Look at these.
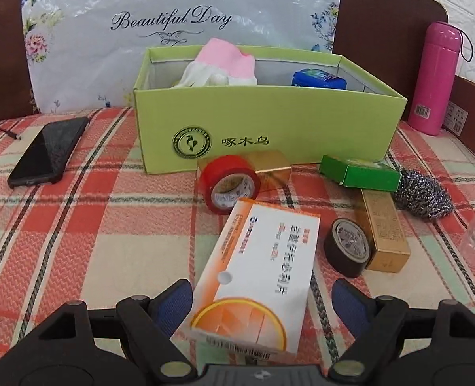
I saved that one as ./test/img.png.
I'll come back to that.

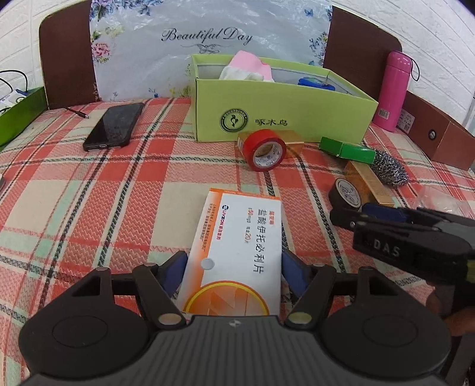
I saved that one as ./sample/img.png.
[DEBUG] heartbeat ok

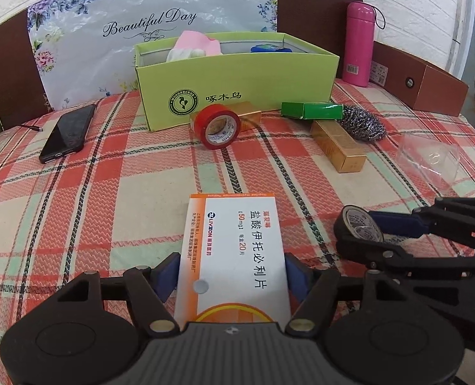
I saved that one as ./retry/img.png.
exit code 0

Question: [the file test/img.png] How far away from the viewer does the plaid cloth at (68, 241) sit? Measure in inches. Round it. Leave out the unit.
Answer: 8

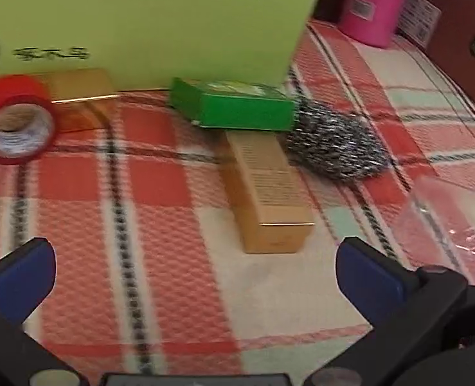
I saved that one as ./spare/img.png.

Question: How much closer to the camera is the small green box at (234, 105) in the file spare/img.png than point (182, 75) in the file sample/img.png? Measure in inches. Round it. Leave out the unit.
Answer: 4

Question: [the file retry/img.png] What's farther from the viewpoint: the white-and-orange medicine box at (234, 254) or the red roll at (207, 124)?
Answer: red roll

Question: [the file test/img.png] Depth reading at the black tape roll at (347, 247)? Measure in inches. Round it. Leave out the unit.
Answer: 8

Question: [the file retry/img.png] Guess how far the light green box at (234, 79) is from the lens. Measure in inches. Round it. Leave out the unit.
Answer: 10

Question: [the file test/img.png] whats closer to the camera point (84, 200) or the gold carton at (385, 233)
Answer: gold carton at (385, 233)

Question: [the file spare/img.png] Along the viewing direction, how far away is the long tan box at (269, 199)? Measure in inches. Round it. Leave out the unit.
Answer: 10

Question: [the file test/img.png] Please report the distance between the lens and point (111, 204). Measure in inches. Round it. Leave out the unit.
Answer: 10

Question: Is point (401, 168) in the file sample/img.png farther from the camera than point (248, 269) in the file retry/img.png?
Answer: Yes.

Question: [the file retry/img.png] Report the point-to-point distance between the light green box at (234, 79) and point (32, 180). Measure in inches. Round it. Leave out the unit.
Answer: 11

